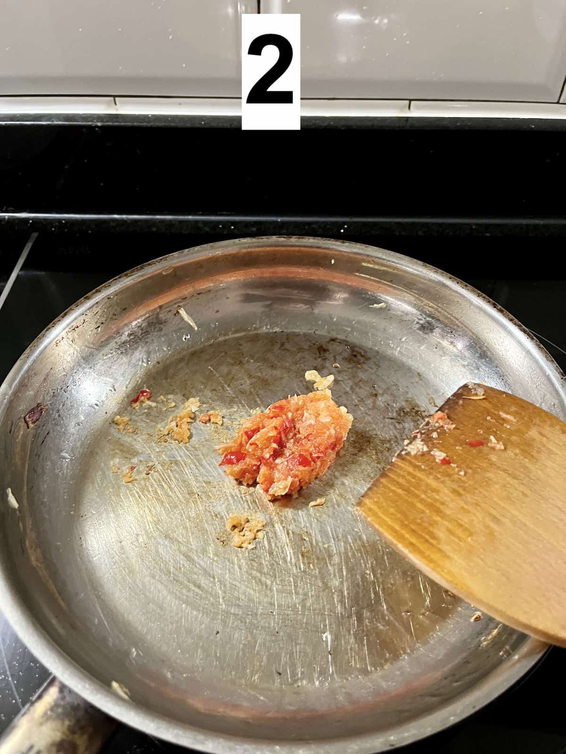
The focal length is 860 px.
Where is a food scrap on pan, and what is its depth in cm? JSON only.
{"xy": [287, 444], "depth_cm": 38.7}
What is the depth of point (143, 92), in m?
0.45
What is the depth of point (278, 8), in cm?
42.4
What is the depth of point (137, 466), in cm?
38.7
